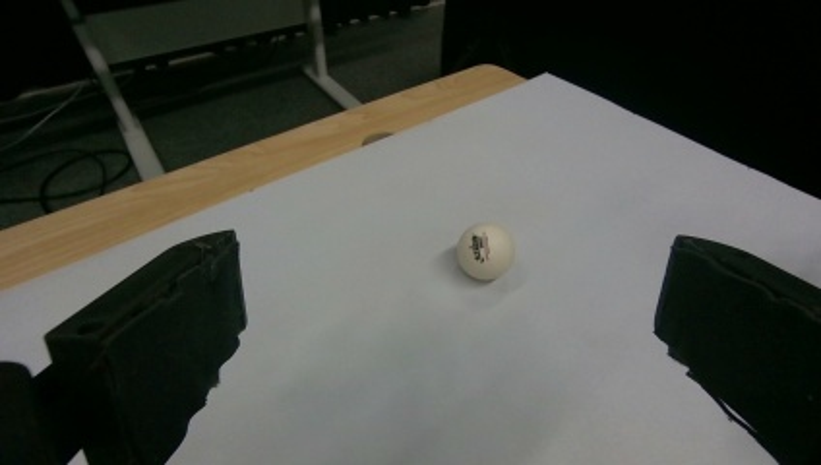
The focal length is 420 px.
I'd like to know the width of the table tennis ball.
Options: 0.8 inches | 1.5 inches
1.5 inches

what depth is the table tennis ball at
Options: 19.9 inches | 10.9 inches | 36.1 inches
10.9 inches

